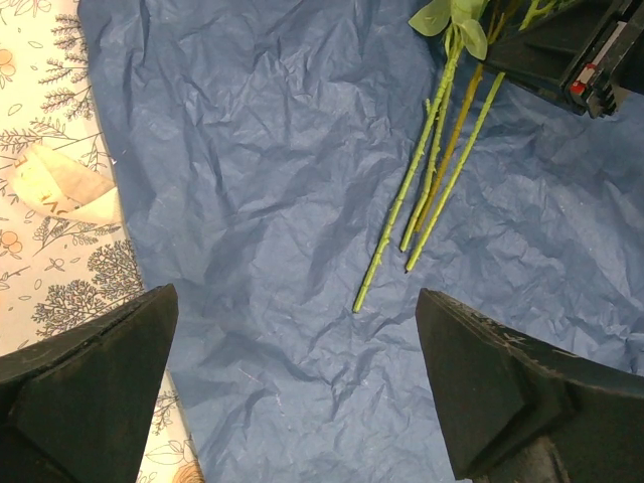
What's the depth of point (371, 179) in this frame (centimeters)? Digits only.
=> 36.1
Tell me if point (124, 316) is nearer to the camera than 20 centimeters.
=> yep
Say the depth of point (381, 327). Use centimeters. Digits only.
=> 35.1
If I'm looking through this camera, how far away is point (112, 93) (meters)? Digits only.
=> 0.297
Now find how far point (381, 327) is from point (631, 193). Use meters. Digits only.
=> 0.286
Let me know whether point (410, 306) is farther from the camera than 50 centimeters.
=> nope
